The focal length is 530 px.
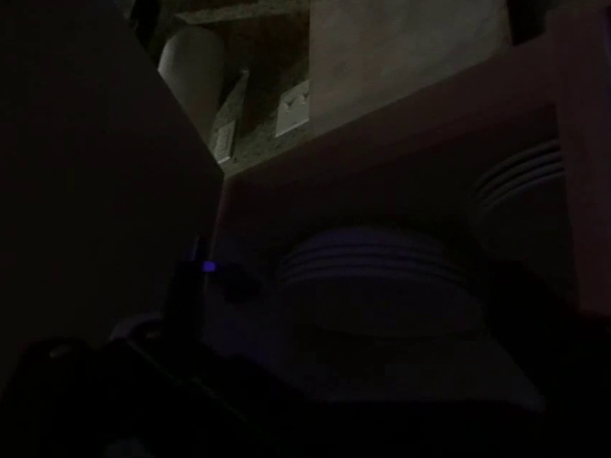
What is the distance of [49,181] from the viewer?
1.155ft

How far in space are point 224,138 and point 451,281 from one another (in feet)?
2.966

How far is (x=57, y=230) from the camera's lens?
0.363m

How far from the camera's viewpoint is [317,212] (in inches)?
22.25

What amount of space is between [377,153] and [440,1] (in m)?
0.509

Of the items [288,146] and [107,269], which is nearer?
[107,269]

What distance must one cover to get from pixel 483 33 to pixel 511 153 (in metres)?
0.450

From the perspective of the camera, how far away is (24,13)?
325mm

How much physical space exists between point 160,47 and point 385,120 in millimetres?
936

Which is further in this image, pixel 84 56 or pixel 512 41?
pixel 512 41

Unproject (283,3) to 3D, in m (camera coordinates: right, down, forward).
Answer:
(-0.049, -0.490, 1.151)

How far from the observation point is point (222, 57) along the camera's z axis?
1269 millimetres

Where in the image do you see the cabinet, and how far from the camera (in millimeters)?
(434, 117), 442 millimeters

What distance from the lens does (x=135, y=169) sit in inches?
18.37

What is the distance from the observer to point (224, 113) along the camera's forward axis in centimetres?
134.8

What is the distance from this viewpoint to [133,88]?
1.501 feet

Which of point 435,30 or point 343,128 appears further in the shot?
point 435,30

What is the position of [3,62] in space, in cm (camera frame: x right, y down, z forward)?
(-18.6, -10.2, 30.7)
